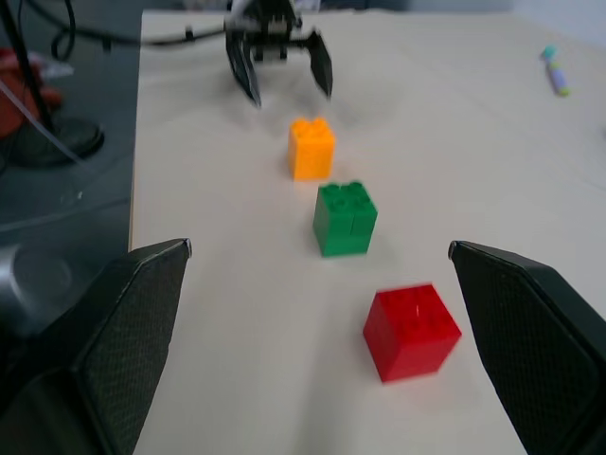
Query: Determine whether point <335, 283> or point <582, 329> is closer to the camera.
Result: point <582, 329>
Query: depth of point <545, 287>
Answer in millimeters. Just the number.
Result: 67
Query: Point <549, 301> closer than point <303, 406>?
Result: Yes
Query: What's the depth of point <258, 25> in this frame (millimeters)? Just the number.
Result: 345
Query: How far from the camera would you say point <324, 420> is (millimeters)? Just the number.
Result: 173
Query: I'm wondering how far point <324, 420> is from point <303, 406>. Answer in millimeters. Just the number.
Result: 11
